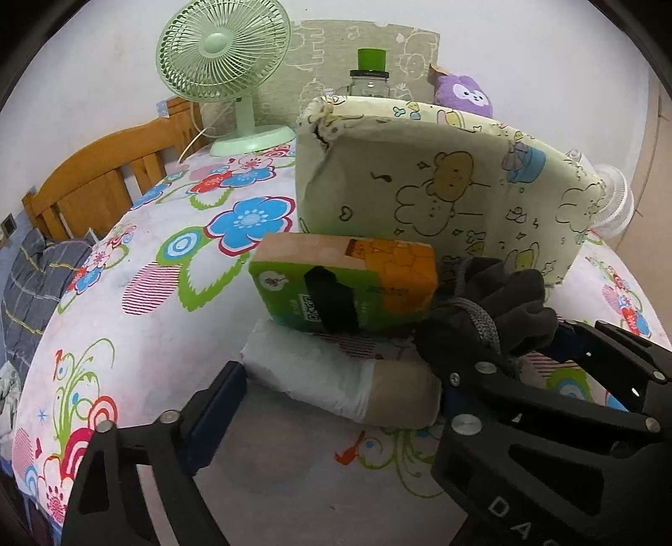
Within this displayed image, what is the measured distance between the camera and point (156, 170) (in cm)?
49.5

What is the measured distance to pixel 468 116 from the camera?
186 mm

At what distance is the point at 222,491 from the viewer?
0.256ft

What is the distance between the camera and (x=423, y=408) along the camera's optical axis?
0.091 meters

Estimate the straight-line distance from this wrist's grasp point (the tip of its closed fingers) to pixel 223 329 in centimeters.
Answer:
6.8

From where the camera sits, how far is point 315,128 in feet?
0.252

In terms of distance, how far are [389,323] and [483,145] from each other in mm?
88

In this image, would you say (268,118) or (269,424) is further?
(268,118)

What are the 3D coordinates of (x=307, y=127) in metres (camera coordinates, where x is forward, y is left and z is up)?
(0.079, 0.011, 0.059)

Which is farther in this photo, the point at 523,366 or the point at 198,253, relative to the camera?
the point at 198,253

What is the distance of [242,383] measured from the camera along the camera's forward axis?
101 millimetres

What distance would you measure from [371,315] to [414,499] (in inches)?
3.27

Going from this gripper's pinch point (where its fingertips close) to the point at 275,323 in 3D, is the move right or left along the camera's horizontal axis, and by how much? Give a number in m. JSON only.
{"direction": "left", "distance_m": 0.031}

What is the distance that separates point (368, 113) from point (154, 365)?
0.824 ft

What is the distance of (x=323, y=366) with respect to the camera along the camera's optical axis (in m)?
0.105

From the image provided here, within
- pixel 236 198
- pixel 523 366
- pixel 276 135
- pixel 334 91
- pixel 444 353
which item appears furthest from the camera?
pixel 334 91

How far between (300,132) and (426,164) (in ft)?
0.163

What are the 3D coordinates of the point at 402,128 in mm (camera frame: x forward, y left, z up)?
(77, -23, 59)

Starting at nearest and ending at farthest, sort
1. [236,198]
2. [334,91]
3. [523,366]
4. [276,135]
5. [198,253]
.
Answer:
[523,366]
[198,253]
[236,198]
[276,135]
[334,91]

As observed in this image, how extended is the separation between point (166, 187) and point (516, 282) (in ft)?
1.394

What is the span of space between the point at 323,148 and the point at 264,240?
0.144ft

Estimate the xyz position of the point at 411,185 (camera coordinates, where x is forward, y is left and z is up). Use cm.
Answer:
(9.5, -2.9, 4.4)

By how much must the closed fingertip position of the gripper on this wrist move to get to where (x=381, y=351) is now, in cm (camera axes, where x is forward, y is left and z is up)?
(-0.3, -2.2, 0.5)

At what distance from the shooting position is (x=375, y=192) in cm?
9.7

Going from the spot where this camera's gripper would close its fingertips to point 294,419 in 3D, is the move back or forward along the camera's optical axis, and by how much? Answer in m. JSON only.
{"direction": "back", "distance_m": 0.026}

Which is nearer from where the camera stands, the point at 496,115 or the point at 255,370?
the point at 255,370

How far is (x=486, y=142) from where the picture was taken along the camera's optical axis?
0.261 ft
